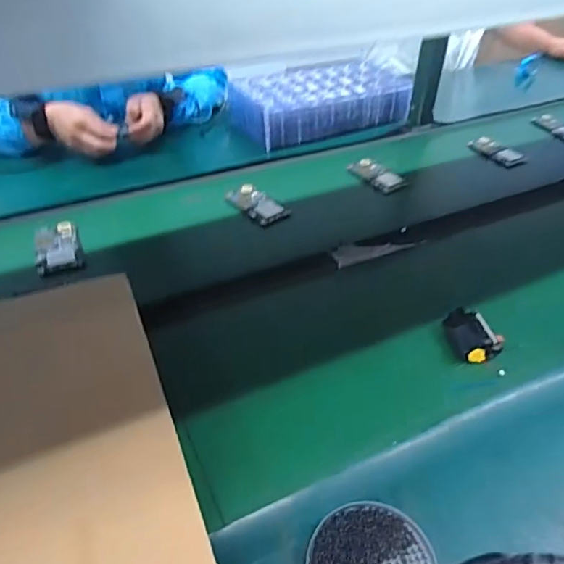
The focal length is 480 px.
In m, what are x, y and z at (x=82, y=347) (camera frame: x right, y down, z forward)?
(-0.245, 0.081, 0.596)

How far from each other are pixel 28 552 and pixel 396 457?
0.414 m

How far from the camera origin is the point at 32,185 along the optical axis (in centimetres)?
111.3

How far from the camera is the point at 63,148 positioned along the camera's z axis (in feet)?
3.369

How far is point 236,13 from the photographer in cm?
18.9

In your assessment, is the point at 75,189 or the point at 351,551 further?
the point at 75,189

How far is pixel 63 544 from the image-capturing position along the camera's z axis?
1.785 feet

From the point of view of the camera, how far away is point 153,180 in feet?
3.812

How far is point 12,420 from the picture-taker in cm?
51.9

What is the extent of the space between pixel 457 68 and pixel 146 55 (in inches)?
65.08

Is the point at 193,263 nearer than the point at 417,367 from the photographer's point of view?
No

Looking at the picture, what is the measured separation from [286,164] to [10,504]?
2.535ft

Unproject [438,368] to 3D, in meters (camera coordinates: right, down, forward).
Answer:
(0.201, 0.111, 0.604)

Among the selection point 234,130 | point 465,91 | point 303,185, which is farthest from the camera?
point 465,91

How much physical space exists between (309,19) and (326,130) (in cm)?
92.5

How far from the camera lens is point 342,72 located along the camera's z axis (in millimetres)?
1203

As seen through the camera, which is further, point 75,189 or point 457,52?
point 457,52

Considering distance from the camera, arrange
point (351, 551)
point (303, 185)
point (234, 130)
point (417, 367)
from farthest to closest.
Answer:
point (234, 130), point (303, 185), point (417, 367), point (351, 551)

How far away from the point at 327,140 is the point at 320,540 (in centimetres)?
88.5

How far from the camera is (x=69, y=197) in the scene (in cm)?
110.9

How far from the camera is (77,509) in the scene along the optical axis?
566 mm

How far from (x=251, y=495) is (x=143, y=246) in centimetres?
44.6

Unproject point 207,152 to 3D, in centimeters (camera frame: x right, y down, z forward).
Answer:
(-17.7, -30.8, 118.2)
